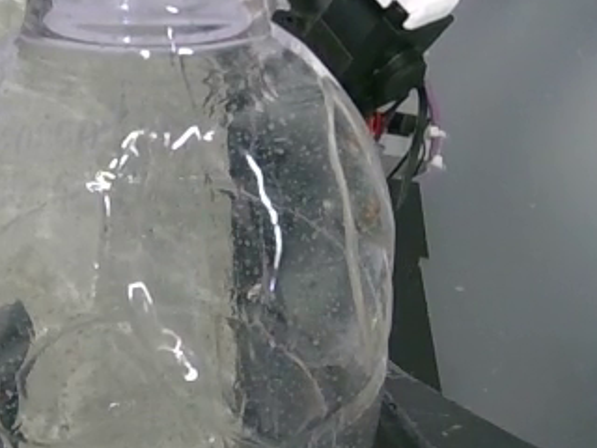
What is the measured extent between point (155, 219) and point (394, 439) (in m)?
0.042

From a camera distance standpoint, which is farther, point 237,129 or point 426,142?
point 426,142

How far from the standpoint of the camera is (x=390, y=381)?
0.109m

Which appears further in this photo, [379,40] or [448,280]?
[448,280]

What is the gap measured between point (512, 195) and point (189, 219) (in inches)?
23.00

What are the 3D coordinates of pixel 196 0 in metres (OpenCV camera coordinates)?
(-0.010, -0.021, 0.070)

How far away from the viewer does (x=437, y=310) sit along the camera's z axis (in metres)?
0.544

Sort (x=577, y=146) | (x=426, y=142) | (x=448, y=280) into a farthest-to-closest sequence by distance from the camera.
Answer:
(x=577, y=146)
(x=426, y=142)
(x=448, y=280)

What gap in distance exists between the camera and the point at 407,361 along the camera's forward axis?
0.514 meters

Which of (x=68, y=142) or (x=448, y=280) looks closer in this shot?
(x=68, y=142)

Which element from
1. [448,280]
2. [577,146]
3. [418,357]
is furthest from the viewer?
[577,146]

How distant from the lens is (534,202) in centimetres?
63.2

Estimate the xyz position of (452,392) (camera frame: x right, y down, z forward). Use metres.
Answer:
(0.104, 0.116, 0.517)

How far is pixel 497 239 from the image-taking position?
1.960 ft

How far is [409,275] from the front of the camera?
1.800 feet

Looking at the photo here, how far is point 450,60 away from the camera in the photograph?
677 mm

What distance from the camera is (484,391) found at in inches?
20.76

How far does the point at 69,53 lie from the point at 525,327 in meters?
0.542

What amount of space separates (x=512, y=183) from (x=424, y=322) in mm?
166

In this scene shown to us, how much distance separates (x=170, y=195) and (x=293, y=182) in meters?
0.014

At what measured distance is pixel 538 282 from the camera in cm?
59.2

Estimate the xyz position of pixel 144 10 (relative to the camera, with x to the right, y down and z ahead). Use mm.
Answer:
(-15, -20, 69)

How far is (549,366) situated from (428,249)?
4.78 inches
